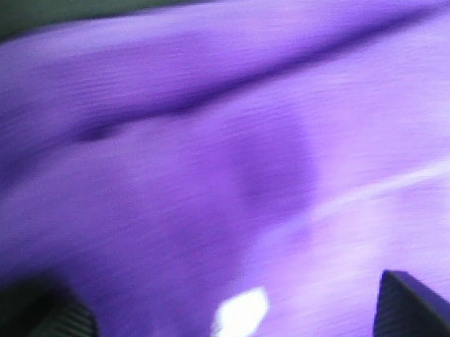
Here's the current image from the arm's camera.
sideways and vertical correction to aim the gripper at the towel at 317,113? right by 2.3 cm / up by 4.1 cm
From the tips of the fingers, how far forward along the approach axis is the towel at 317,113? 3.3 cm
